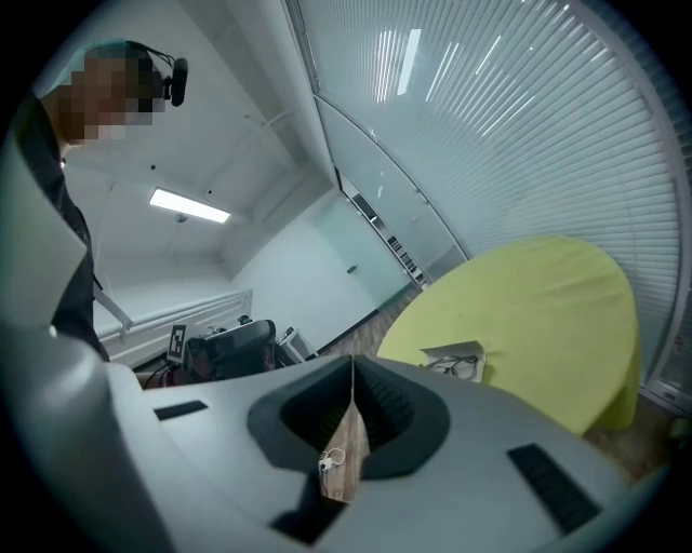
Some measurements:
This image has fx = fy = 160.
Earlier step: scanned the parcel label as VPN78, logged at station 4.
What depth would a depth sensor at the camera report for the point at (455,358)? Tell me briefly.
The point at (455,358) sits about 12.6 in away.
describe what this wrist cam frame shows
A tilted fisheye view past a grey and black gripper into a white room with a yellow-green covered table, glass walls with blinds, and a person at the left wearing a head-mounted device.
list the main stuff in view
gripper, cloth-covered table, open box with dark cable-like item, person, blinds, ceiling light
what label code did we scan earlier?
VPN78
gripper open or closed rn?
tips look closed together
